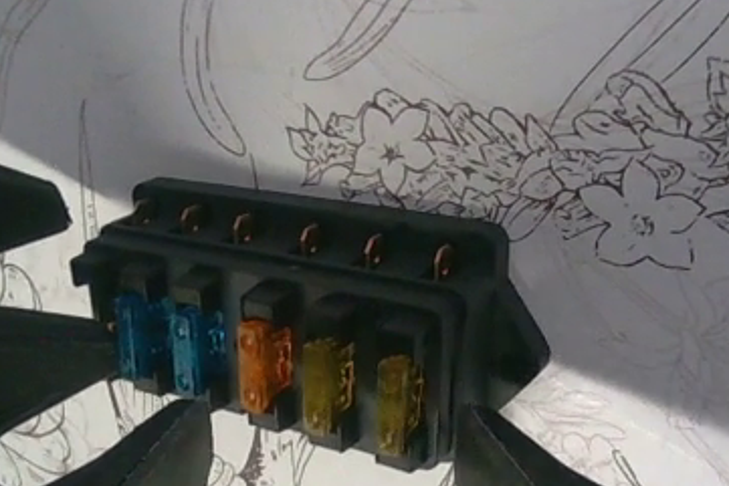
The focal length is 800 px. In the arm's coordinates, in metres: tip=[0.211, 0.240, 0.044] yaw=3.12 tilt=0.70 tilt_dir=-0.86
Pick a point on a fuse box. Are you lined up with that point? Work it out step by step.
Fuse box: pixel (340, 321)
Spot straight below the gripper: (331, 406)
Offset right in the picture ≈ 0.001 m
Offset up in the picture ≈ 0.017 m
Picture right, in the arm's axes = (cos(yaw), sin(yaw)) = (cos(3.12), sin(3.12)) = (-1.000, 0.022)
Picture up, in the arm's axes = (-sin(yaw), cos(yaw)) = (-0.022, -1.000)
Move = offset right × picture right + offset up × picture up = 0.001 × (-1.000, 0.022) + 0.017 × (-0.022, -1.000) = (-0.001, -0.017) m
Goal = tip + move = (0.211, 0.240) + (-0.001, -0.017) = (0.210, 0.223) m
Length of the move = √((-0.001)² + (-0.017)²) = 0.017 m
Lined up (within 0.02 m)? 0.017 < 0.02, so yes
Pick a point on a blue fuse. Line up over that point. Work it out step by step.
Blue fuse: pixel (142, 321)
Spot straight below the gripper: (331, 406)
Offset right in the picture ≈ -0.048 m
Offset up in the picture ≈ 0.008 m
Picture right, in the arm's axes = (cos(yaw), sin(yaw)) = (cos(3.12), sin(3.12)) = (-1.000, 0.022)
Picture up, in the arm's axes = (-sin(yaw), cos(yaw)) = (-0.022, -1.000)
Move = offset right × picture right + offset up × picture up = -0.048 × (-1.000, 0.022) + 0.008 × (-0.022, -1.000) = (0.048, -0.009) m
Goal = tip + move = (0.211, 0.240) + (0.048, -0.009) = (0.259, 0.231) m
Length of the move = √(0.048² + (-0.009)²) = 0.049 m
Lined up before moving (within 0.02 m)? 0.049 ≥ 0.02, so no
